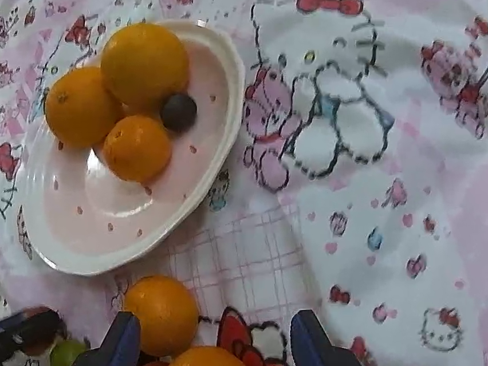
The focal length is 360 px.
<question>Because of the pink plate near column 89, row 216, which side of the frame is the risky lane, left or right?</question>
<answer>left</answer>
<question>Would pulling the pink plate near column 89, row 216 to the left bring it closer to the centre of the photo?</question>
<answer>no</answer>
